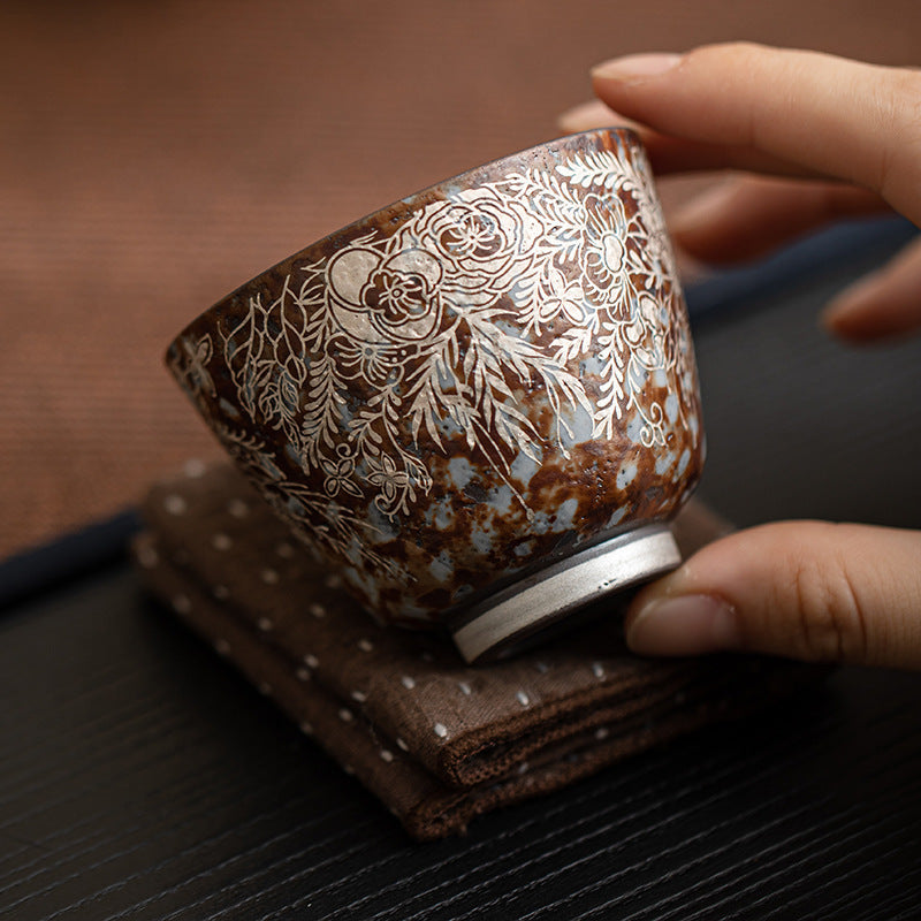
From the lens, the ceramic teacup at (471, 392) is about 216 millimetres away.
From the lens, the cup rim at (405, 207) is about 213 millimetres away.
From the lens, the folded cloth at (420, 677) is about 243 millimetres away.
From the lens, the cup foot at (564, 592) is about 229 millimetres away.
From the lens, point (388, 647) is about 252 millimetres away.
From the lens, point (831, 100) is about 250 millimetres away.
